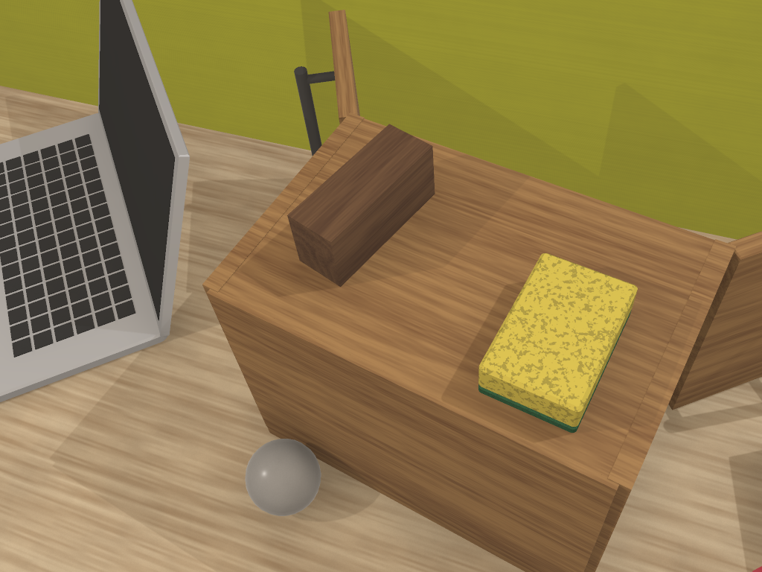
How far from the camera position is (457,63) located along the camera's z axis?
0.934 m

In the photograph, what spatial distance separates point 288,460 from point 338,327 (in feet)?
0.505

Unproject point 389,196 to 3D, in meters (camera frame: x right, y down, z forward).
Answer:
(0.005, -0.054, 0.477)

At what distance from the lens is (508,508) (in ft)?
1.614

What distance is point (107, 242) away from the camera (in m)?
0.773

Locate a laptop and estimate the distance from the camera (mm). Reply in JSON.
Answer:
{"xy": [92, 222], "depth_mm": 792}

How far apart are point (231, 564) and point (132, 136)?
0.381 m

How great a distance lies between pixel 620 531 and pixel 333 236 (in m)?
0.317

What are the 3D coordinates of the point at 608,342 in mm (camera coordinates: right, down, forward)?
(119, 30, 415)

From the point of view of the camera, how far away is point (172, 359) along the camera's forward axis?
0.701 meters

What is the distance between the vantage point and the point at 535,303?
43.3cm

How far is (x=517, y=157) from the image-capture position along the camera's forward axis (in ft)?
3.343

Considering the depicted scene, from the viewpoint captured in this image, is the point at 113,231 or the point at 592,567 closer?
the point at 592,567

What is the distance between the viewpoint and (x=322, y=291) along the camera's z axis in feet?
1.588

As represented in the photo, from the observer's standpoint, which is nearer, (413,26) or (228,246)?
(228,246)

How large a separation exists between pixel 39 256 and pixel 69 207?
65 mm

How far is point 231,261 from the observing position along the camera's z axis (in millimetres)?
504

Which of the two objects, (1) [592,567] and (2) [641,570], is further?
(2) [641,570]

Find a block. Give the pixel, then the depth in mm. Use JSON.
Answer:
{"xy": [363, 204], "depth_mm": 465}
